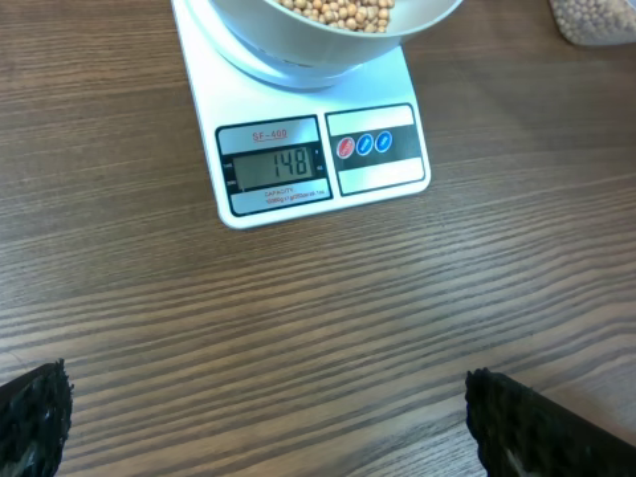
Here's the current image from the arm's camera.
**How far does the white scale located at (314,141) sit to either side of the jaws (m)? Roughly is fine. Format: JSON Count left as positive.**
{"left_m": -0.02}

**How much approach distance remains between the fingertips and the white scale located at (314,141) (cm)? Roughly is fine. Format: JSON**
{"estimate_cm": 20}

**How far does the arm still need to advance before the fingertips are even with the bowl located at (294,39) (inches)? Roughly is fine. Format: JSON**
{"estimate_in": 6}

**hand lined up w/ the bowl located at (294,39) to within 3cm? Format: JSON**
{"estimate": false}

